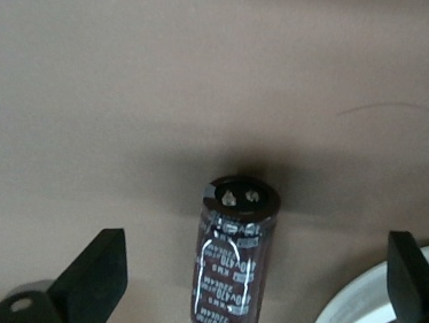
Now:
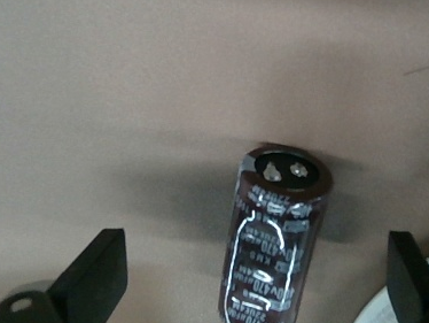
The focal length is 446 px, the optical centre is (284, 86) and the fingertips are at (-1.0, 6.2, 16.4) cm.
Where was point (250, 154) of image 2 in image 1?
[213, 183]
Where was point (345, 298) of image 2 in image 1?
[304, 304]
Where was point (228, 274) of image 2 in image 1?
[197, 285]
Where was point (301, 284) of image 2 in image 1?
[258, 291]
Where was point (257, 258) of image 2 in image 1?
[218, 270]
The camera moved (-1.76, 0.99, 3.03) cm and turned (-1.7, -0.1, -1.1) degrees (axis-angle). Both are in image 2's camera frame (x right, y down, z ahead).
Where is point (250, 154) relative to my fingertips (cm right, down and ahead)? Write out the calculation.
Same point in image 1: (213, 183)
Lens distortion: small
With the camera's turn undone = (213, 183) rotated by (1.7, 0.1, 1.1) degrees = (213, 168)
Parallax in x = 213 − 250 = -37 px
Pixels from centre = 213 − 284 = -71 px
Depth = (focal length × move right − pixels from centre × move ahead) / parallax = (446 × (-1.76) − (-71) × 3.03) / (-37) = (-784.96 − (-215.13)) / (-37) = -569.83 / (-37) = 15.4 cm
Right of the camera = (x − centre x) × depth / focal length = (250 − 284) × 15.4 / 446 = -1.2 cm
Down from the camera = (y − centre y) × depth / focal length = (154 − 86) × 15.4 / 446 = 2.3 cm
Offset = (right, down, depth) − fingertips = (-1.2, 2.3, 15.4) − (-1.0, 6.2, 16.4) = (-0.2, -3.9, -1.0) cm
Between the fingers? no
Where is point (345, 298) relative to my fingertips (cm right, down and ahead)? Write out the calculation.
Same point in image 1: (304, 304)
Lens distortion: small
With the camera's turn undone = (304, 304) rotated by (1.7, 0.1, 1.1) degrees = (300, 288)
Parallax in x = 300 − 345 = -45 px
Pixels from centre = 300 − 284 = 16 px
Depth = (focal length × move right − pixels from centre × move ahead) / parallax = (446 × (-1.76) − 16 × 3.03) / (-45) = (-784.96 − 48.48) / (-45) = -833.44 / (-45) = 18.5 cm
Right of the camera = (x − centre x) × depth / focal length = (345 − 284) × 18.5 / 446 = 2.5 cm
Down from the camera = (y − centre y) × depth / focal length = (298 − 86) × 18.5 / 446 = 8.8 cm
Offset = (right, down, depth) − fingertips = (2.5, 8.8, 18.5) − (-1.0, 6.2, 16.4) = (3.5, 2.6, 2.1) cm
Between the fingers? no
